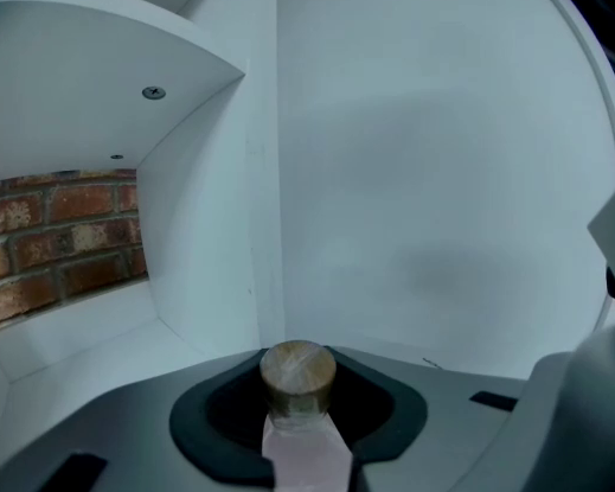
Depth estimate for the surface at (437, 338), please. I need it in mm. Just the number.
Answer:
349
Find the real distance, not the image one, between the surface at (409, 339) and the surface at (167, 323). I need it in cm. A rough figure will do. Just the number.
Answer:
50
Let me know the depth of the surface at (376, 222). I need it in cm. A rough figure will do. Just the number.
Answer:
39
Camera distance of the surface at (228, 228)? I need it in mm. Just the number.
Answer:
109
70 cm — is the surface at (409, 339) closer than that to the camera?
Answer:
yes
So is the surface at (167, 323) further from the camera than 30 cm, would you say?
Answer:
no
